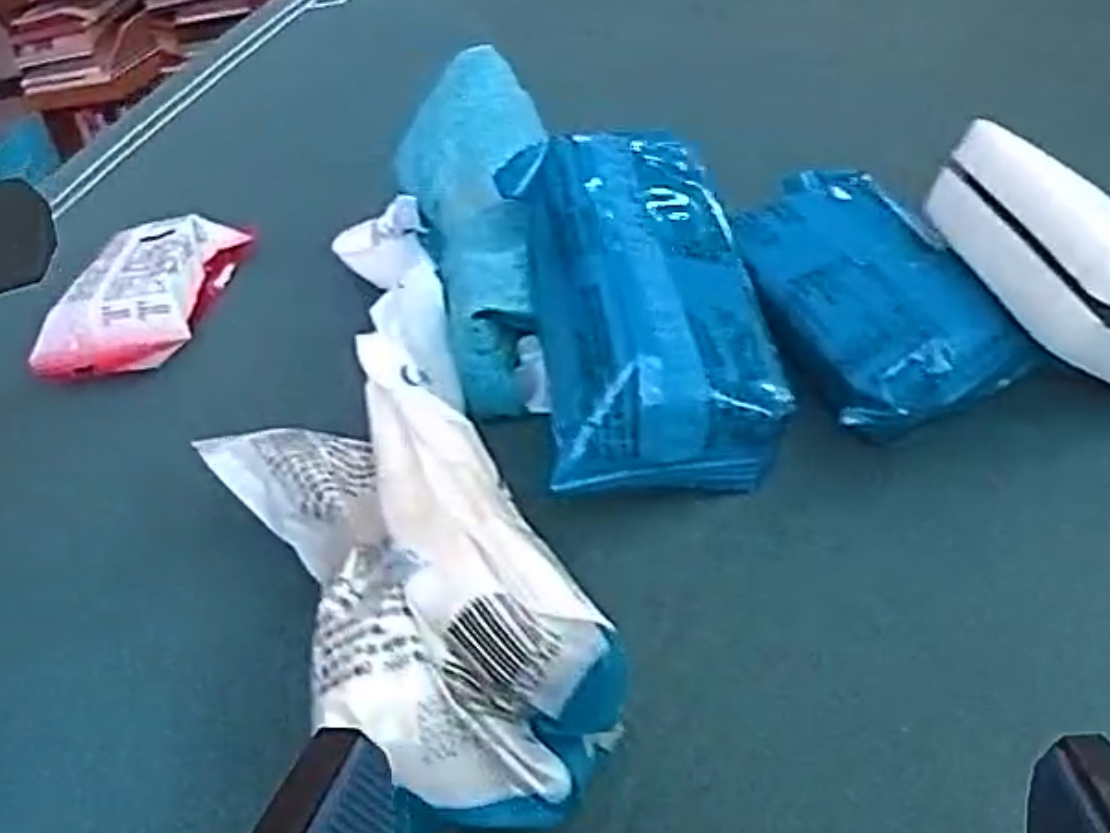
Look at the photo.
Operator: For a viewer looking at a mirror reflection of this photo, which item sits on the right-hand side, the small red-and-white packet near (132, 307) or the white sponge?
Robot: the small red-and-white packet
Operator: In standard image coordinates, is the x value of the white sponge greater than half the image width?
Robot: yes
Operator: After rotating the image 180 degrees, is the small red-and-white packet near (132, 307) on the left or right of the blue snack pack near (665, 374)?
Robot: right
Operator: Of the small red-and-white packet near (132, 307) and the white sponge, is the white sponge the one that isn't nearer the camera?
Robot: no
